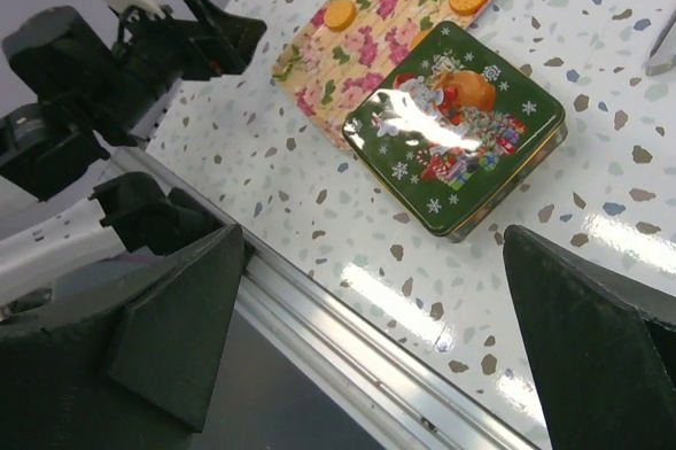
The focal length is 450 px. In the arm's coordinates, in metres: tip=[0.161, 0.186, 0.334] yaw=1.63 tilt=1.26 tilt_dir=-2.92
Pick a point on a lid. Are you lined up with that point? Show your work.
Lid: at (455, 122)
Where the gripper would land if lowered vertically: (532, 306)
Gap right in the image ≈ -0.044 m
Gap up in the image ≈ 0.171 m
Image right, in the arm's axes = (cos(yaw), sin(yaw)) = (cos(1.63), sin(1.63)) = (-0.059, 0.998)
Image up, in the arm's axes = (-sin(yaw), cos(yaw)) = (-0.998, -0.059)
Move = gap right × image right + gap up × image up = -0.044 × (-0.059, 0.998) + 0.171 × (-0.998, -0.059) = (-0.168, -0.054) m
Goal = tip + move = (0.161, 0.186) + (-0.168, -0.054) = (-0.007, 0.132) m
Length of the move = √((-0.168)² + (-0.054)²) = 0.176 m
Lined up (within 0.02 m)? 0.176 ≥ 0.02, so no
